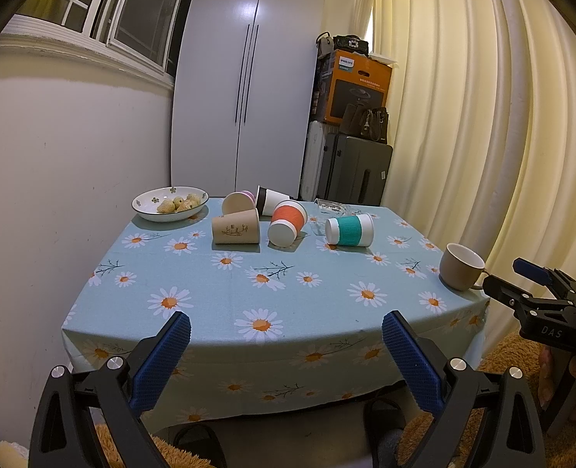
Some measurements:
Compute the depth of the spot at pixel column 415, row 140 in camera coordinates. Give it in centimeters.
Looks like 120.6 centimeters.
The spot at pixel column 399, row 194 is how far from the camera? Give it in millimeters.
Roughly 1382 millimeters from the viewpoint.
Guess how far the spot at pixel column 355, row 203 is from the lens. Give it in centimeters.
Roughly 145.9 centimeters.
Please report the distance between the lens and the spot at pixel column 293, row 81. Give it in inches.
Looks like 58.2 inches.
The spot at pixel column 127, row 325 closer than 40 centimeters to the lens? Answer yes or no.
Yes
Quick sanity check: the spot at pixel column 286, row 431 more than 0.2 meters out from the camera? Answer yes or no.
Yes
